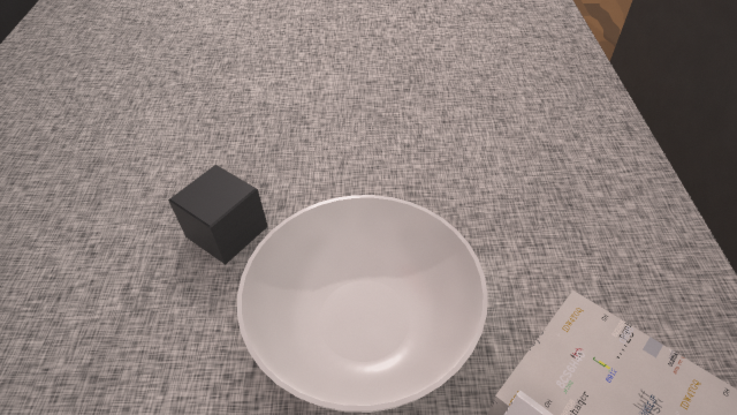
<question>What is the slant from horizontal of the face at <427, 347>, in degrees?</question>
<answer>33</answer>
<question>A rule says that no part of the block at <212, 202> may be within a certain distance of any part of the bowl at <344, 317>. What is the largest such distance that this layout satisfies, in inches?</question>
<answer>1.5</answer>
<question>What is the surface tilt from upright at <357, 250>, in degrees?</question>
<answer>52</answer>
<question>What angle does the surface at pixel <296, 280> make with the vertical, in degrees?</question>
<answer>50</answer>
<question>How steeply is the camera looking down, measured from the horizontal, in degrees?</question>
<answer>48</answer>
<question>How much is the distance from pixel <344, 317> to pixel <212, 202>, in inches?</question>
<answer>5.2</answer>
